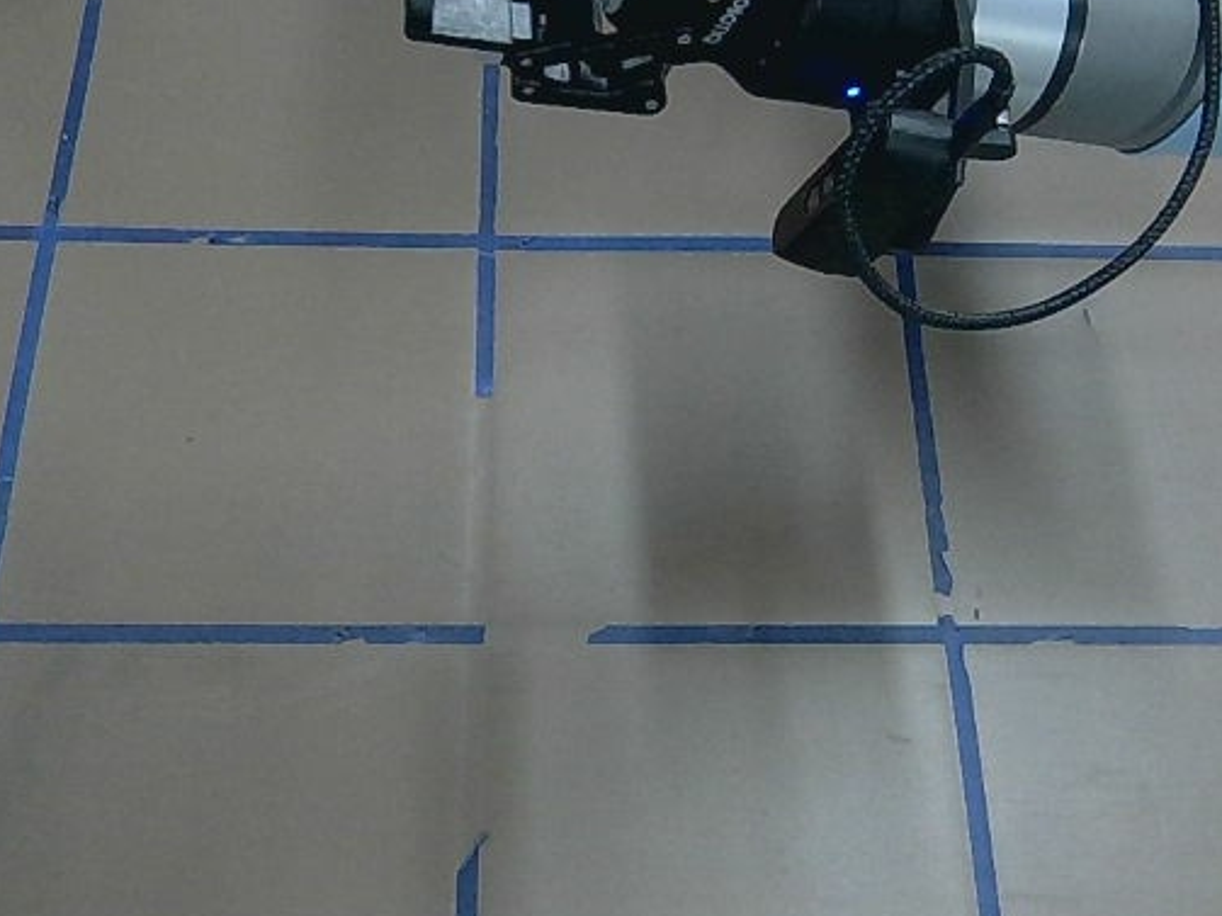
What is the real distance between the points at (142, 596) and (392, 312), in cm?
20.7
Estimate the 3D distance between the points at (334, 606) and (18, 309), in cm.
25.4
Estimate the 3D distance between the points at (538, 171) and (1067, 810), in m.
0.458
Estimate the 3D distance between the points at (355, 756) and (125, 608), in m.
0.142
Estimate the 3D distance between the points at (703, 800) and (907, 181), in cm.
38.4
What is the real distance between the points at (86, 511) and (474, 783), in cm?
24.9
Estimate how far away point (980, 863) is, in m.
0.805
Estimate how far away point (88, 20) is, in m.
1.037
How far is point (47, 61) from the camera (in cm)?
102.5
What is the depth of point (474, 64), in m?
1.029
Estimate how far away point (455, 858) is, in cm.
79.6
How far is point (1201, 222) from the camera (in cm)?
99.9
